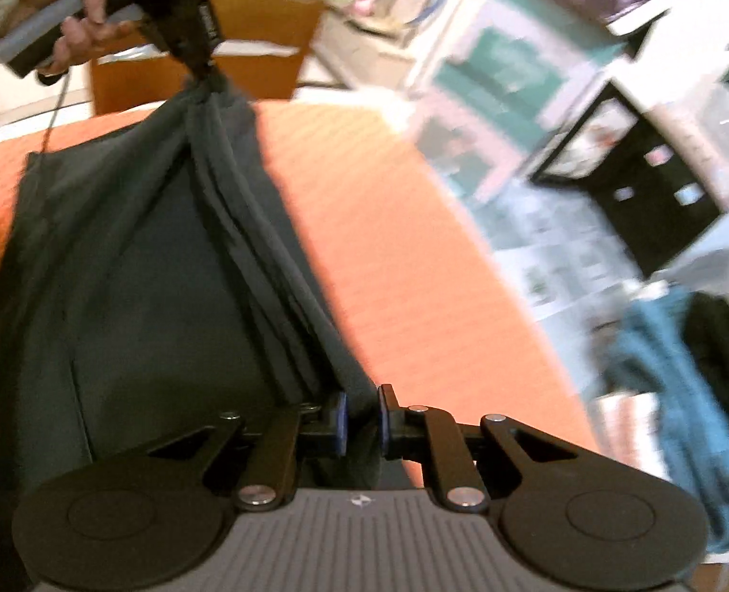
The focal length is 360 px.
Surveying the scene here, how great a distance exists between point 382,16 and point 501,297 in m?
2.895

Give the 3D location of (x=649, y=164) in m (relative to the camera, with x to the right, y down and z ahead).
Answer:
(0.618, -0.293, 0.551)

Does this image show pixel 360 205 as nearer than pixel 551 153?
Yes

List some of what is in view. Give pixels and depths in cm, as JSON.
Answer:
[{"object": "dark garment", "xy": [147, 293], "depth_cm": 21.3}]

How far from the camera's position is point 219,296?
22.6 centimetres

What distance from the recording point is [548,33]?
10.76 inches

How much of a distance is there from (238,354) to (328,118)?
37.1cm

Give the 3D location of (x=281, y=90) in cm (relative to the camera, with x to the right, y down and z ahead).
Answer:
(-15.4, -38.3, 57.3)

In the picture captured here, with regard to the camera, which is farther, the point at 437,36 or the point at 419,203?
the point at 437,36

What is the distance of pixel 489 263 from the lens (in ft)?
1.328

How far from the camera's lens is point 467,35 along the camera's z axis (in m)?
0.333

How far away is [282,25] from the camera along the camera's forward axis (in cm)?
47.9

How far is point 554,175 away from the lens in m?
0.593

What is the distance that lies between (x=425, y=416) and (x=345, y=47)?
3.008 m

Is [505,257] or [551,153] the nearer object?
[505,257]

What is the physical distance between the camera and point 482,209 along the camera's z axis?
465 millimetres

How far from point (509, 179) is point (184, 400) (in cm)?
43.0

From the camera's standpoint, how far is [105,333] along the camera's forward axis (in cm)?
19.0
